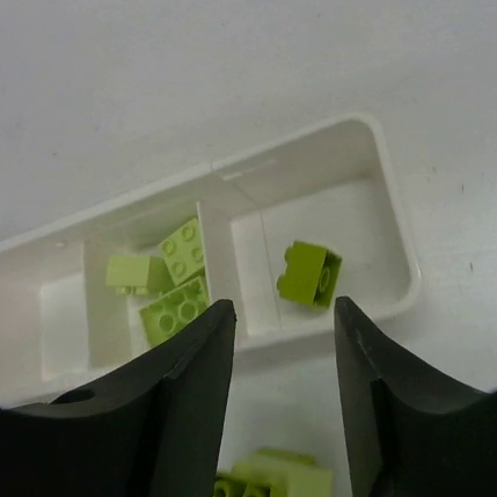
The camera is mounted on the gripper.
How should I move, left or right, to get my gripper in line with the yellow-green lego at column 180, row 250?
Left.
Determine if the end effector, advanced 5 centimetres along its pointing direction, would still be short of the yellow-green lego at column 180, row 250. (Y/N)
Y.
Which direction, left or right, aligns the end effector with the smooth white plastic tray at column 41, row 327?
Left.
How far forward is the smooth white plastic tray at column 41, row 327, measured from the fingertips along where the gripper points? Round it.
Approx. 9 centimetres.
